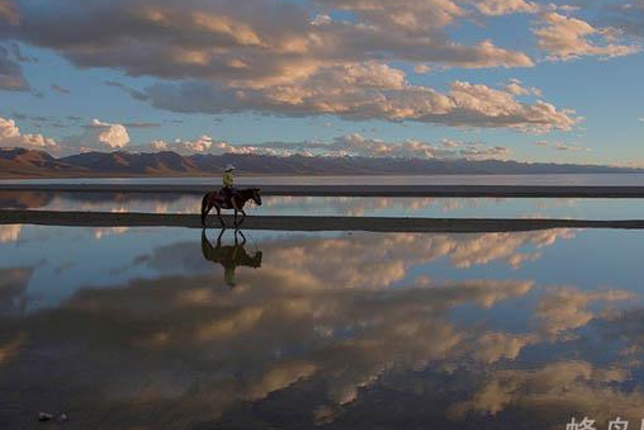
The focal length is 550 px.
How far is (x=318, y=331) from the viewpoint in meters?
10.8

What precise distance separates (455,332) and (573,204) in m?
44.7

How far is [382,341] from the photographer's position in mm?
10124

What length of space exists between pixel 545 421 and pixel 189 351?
5.75 meters

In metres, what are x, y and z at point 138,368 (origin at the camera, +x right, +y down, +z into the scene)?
(-2.93, 2.45, 8.88)

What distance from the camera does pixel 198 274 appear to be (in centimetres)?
1694

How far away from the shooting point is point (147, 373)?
28.4 feet

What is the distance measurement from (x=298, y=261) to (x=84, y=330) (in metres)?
9.07

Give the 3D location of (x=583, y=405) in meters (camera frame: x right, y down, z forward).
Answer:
(3.52, 2.56, 7.51)

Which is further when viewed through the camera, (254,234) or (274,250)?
(254,234)

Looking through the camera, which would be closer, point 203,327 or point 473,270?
point 203,327

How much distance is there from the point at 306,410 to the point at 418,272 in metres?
10.4

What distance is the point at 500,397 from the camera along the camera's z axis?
7.73 m

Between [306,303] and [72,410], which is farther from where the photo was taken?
[306,303]

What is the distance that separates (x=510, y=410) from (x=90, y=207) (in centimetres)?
4468

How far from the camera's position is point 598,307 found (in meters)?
12.8

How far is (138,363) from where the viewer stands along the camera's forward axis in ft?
30.0

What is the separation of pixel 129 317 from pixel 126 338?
142cm

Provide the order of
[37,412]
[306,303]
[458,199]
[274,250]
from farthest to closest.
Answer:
[458,199] → [274,250] → [306,303] → [37,412]

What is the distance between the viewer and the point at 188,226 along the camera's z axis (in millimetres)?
31700

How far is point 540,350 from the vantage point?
32.0ft

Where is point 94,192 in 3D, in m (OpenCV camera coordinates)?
(-31.97, -3.19, 77.43)

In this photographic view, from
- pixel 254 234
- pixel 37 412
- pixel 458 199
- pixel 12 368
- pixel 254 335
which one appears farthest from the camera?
pixel 458 199
